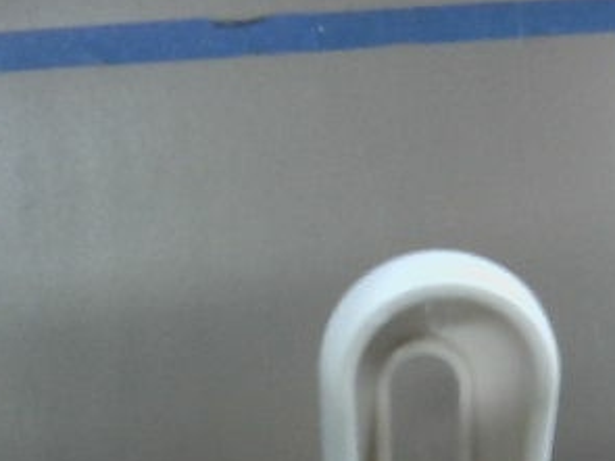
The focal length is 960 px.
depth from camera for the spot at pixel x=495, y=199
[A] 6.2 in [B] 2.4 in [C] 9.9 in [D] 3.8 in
[C]
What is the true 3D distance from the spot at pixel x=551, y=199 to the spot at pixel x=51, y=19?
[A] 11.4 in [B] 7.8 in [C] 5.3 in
[C]
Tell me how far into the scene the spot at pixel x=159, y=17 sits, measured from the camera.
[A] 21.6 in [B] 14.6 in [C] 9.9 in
[C]
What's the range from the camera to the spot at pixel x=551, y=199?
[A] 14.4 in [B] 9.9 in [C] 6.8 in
[B]
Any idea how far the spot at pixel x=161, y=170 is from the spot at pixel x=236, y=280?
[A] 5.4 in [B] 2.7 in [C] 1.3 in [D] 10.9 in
[C]
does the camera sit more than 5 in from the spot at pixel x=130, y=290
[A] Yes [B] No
[A]
